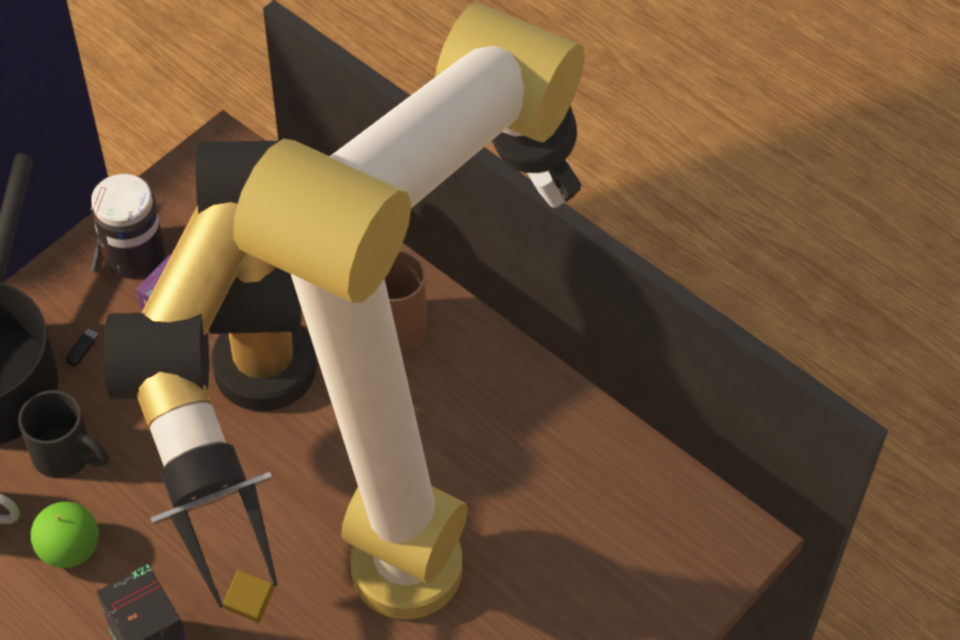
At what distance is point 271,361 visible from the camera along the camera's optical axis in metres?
2.207

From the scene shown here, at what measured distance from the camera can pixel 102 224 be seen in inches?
89.41

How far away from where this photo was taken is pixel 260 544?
1995 mm

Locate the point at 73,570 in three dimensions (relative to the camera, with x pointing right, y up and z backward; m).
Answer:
(-0.446, -0.275, -2.130)

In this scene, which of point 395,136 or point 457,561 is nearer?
point 395,136

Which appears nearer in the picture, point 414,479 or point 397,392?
point 397,392

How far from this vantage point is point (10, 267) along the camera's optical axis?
291.3 cm

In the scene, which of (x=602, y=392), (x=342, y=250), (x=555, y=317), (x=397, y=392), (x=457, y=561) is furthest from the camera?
(x=555, y=317)

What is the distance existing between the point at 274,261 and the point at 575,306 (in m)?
0.975

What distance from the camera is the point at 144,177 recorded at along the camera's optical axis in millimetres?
2437

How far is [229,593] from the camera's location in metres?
1.966

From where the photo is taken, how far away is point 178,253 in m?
2.048

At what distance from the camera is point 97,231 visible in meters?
2.297

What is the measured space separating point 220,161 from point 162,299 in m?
0.158

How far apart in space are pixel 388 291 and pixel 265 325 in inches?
9.11

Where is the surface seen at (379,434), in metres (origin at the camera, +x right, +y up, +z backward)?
(-0.090, -0.103, -1.744)

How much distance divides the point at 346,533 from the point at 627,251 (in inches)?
19.24
